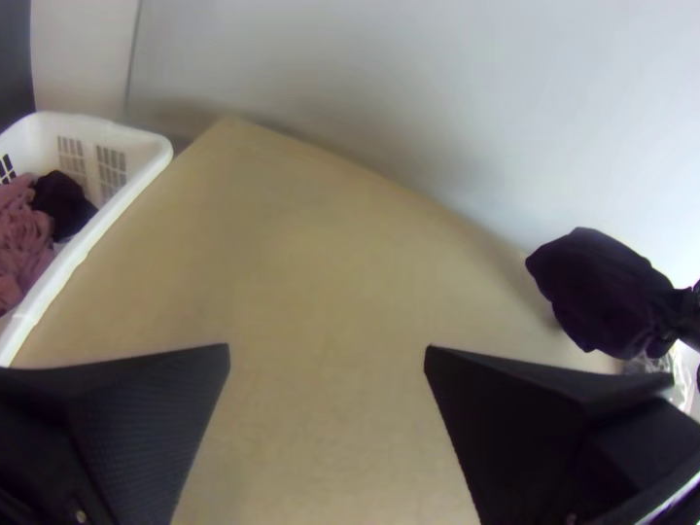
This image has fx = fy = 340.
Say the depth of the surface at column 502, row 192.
27.0 in

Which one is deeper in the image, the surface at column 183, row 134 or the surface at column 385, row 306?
the surface at column 183, row 134

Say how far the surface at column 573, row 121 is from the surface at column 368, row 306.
22.4 in

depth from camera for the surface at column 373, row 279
16.7 in

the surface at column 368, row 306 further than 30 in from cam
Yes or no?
no

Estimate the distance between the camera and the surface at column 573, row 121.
20.8 in

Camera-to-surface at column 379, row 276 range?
17.0 in

